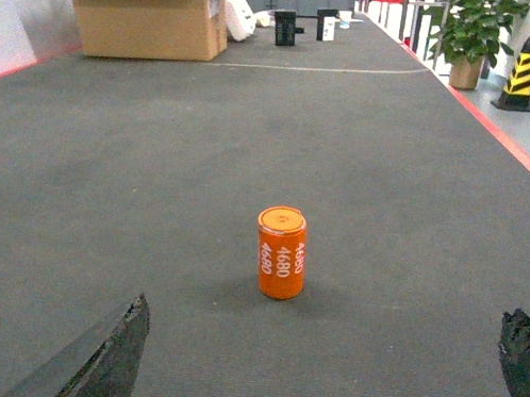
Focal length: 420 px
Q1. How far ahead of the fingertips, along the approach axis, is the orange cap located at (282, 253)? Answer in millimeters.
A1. Approx. 241 mm.

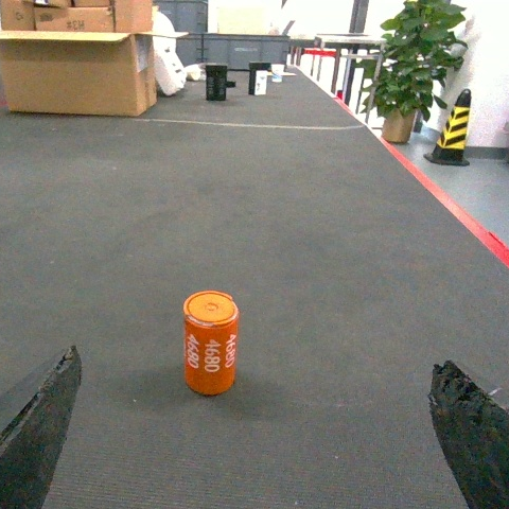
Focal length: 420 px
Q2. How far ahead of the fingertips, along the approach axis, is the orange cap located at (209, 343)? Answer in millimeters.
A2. Approx. 182 mm.

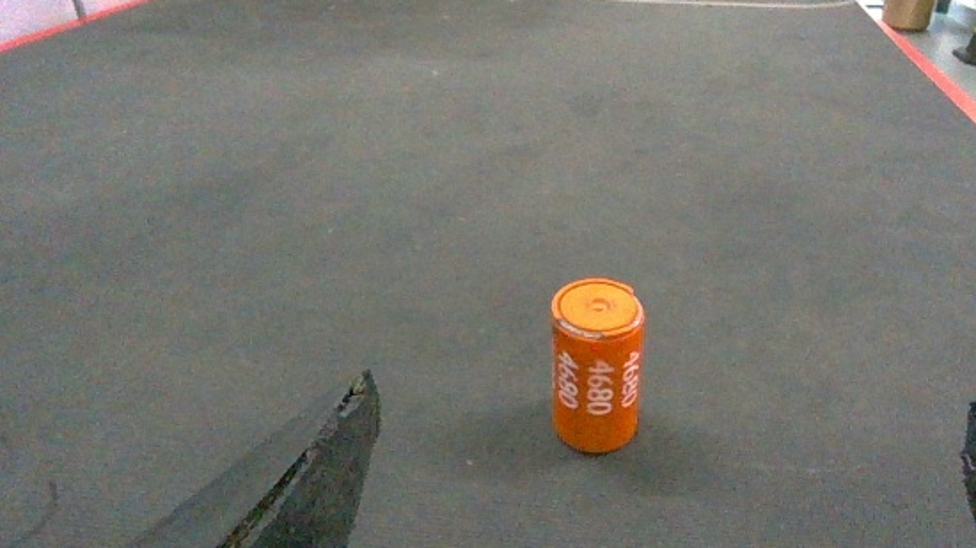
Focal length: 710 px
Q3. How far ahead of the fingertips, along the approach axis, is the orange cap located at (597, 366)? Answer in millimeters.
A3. Approx. 182 mm.

